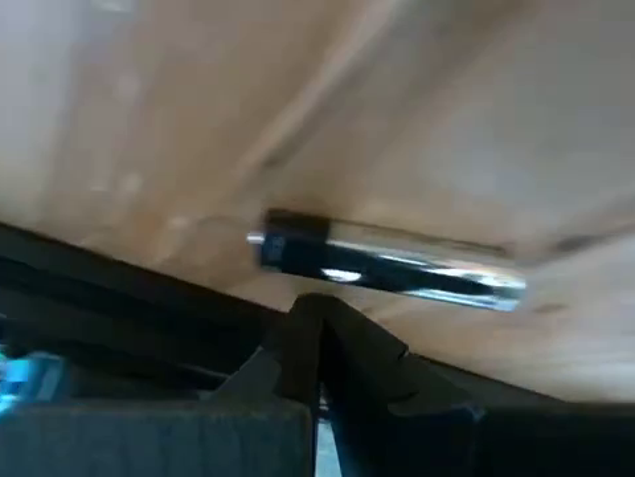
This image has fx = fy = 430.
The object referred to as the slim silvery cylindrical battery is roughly 5.2cm long.
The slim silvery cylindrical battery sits 7.5cm from the camera.
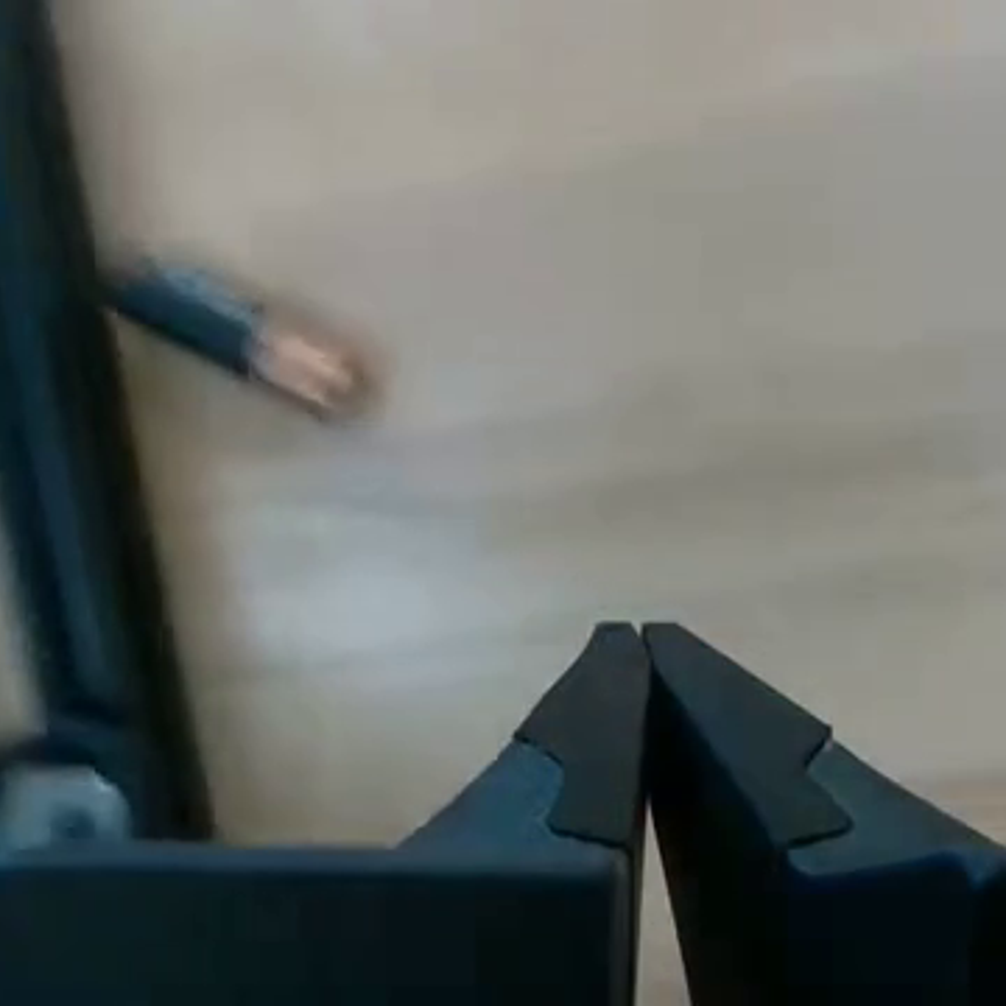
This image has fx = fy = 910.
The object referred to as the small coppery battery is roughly 5.4cm long.
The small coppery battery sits 17.4cm from the camera.
